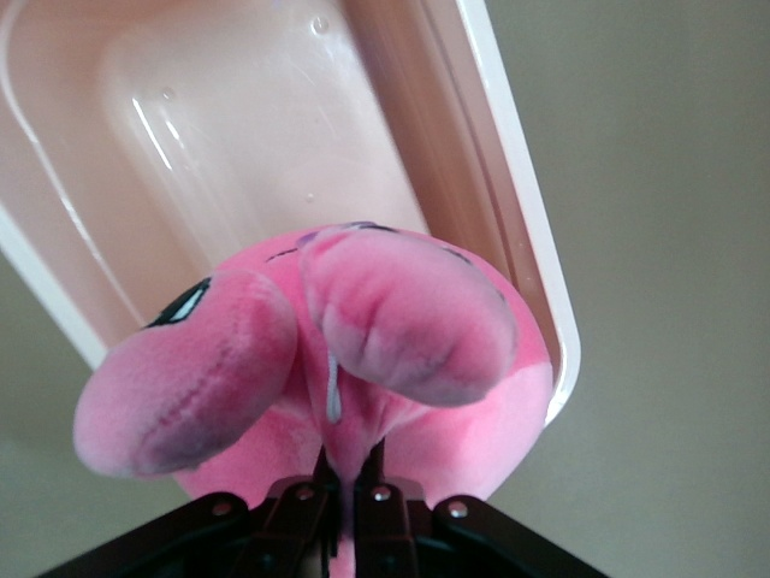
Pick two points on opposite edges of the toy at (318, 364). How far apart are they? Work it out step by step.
Actual size ≈ 14.4 cm
Edges: (131, 336), (549, 400)
Size in the image = √((549 − 131)² + (400 − 336)²) = 423 px
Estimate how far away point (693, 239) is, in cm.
40.3
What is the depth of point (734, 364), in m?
0.46
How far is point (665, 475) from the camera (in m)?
0.50
